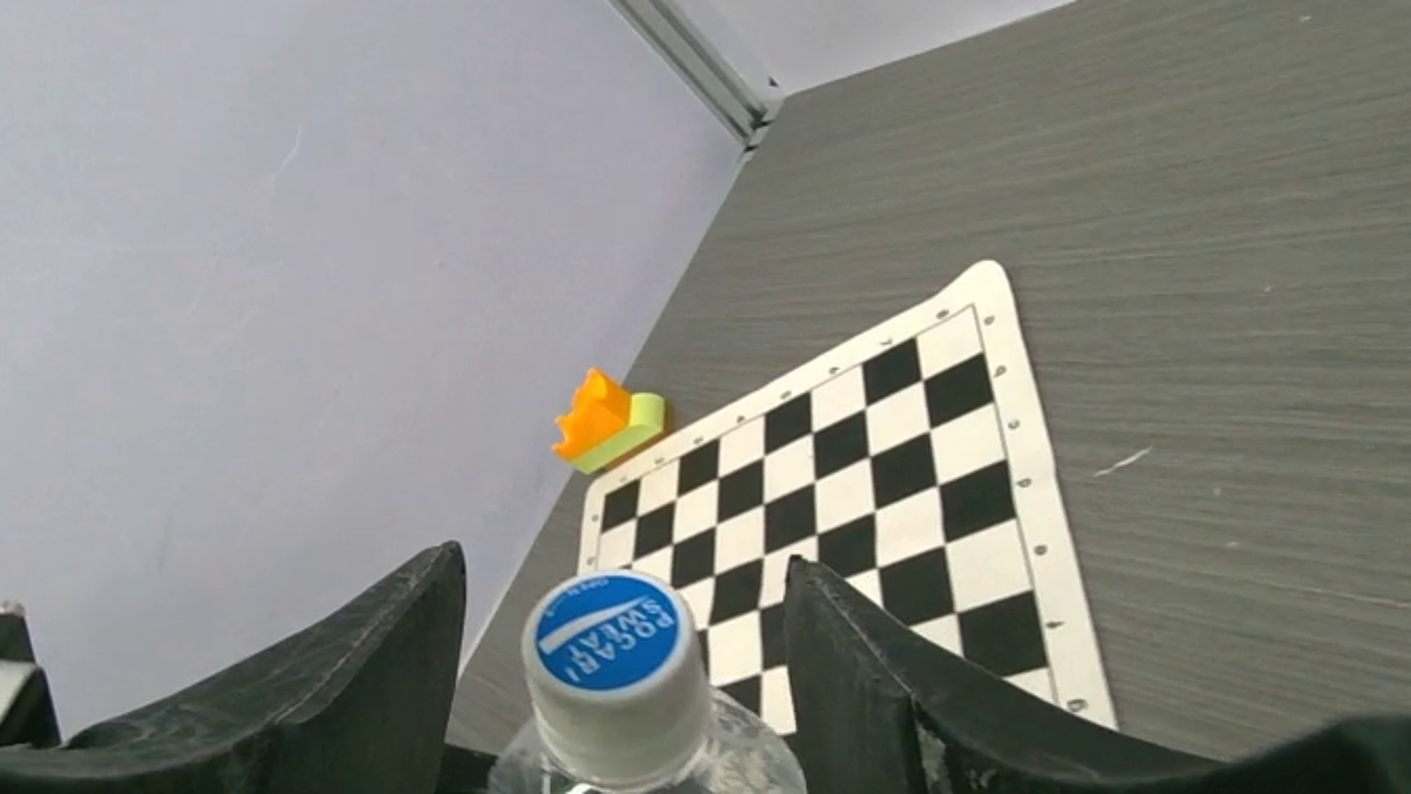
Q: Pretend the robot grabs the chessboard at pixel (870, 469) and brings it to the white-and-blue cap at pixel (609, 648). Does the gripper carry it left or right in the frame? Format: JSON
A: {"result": "left"}
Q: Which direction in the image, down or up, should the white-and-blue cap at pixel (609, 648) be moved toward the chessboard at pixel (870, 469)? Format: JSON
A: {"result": "up"}
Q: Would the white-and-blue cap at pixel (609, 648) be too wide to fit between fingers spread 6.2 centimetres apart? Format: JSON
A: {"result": false}
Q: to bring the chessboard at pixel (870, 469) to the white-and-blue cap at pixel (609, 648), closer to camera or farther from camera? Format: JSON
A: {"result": "closer"}
